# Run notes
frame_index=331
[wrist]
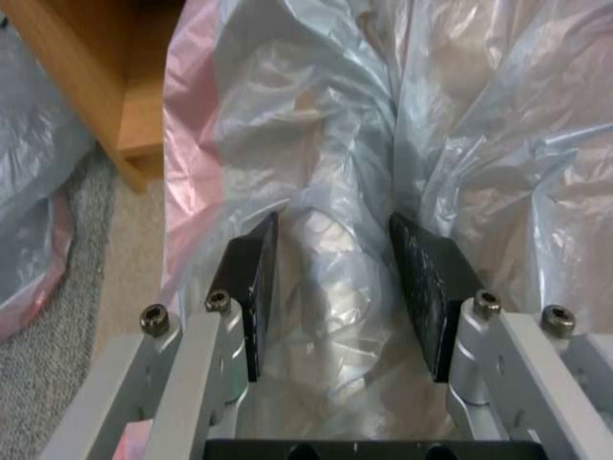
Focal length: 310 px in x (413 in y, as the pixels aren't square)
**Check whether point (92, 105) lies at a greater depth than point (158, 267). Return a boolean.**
false

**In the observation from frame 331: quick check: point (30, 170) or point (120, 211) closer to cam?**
point (30, 170)

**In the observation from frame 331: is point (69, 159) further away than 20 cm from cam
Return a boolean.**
true

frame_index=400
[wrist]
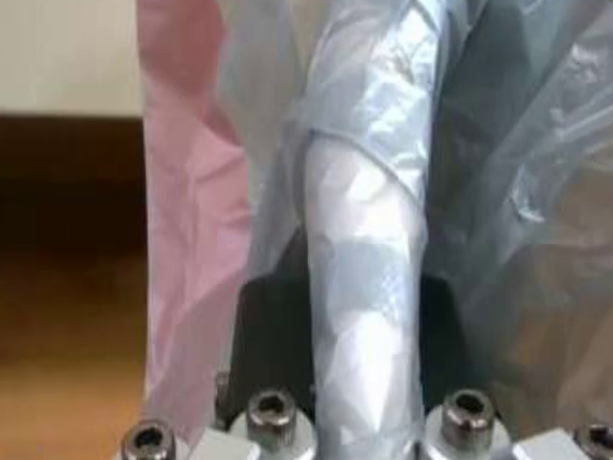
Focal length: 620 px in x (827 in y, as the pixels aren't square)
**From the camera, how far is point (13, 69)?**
27.0 cm

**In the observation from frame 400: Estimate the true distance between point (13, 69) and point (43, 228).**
32.3 cm

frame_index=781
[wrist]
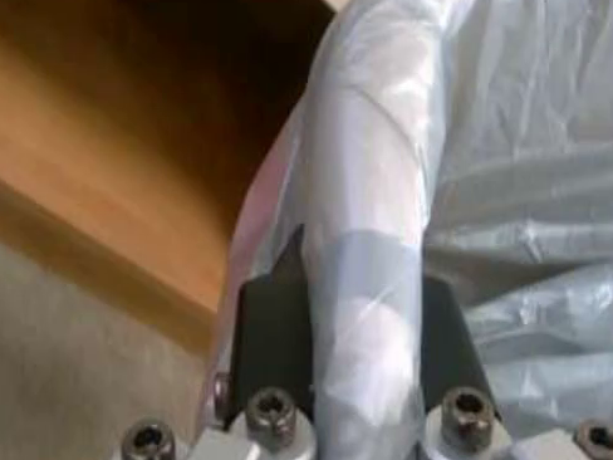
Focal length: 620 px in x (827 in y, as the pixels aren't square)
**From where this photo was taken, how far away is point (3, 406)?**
39.0 cm

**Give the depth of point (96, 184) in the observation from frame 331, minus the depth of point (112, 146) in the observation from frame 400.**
-17.9 cm

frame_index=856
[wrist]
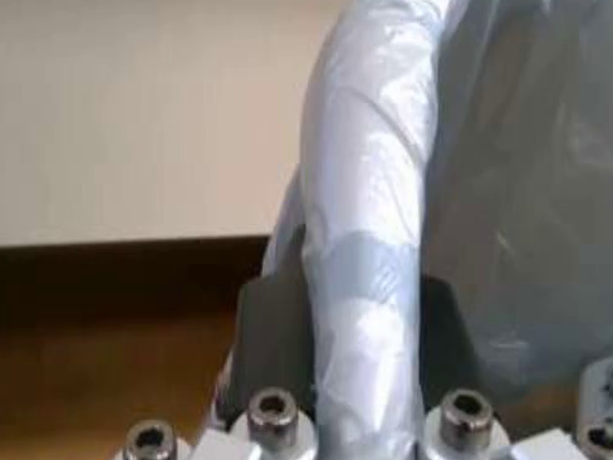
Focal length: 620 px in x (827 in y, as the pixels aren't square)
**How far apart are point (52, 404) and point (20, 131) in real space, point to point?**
29.0 cm

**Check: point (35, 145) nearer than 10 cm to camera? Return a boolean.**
false

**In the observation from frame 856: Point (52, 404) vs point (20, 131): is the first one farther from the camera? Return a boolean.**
true

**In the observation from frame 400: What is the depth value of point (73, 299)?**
51.2 cm

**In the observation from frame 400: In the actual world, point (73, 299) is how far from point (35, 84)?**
26.6 cm

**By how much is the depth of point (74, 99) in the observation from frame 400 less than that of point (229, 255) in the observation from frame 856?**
41.6 cm

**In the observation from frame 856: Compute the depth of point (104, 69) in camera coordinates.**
29.0 cm

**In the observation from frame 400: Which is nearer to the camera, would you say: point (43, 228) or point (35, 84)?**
point (35, 84)

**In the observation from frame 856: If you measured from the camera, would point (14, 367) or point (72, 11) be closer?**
point (72, 11)

